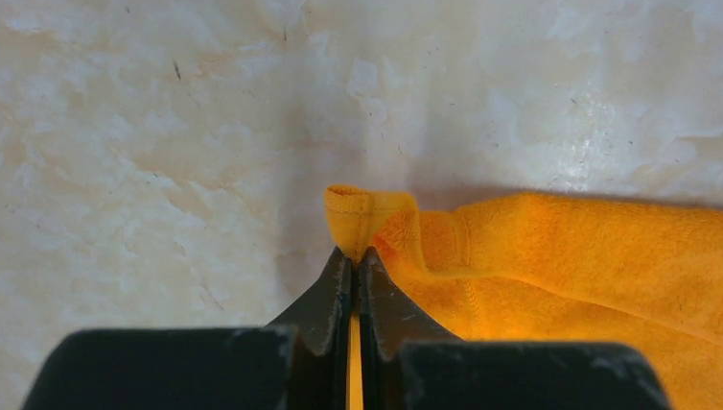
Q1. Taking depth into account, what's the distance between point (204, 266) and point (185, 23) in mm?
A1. 126mm

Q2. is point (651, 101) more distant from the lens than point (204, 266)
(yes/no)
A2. no

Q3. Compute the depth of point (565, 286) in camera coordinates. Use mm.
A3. 205mm

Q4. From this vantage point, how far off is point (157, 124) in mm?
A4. 207mm

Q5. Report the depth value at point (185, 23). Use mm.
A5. 189mm

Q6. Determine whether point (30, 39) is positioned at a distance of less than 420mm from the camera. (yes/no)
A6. yes

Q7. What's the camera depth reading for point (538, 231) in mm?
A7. 198mm

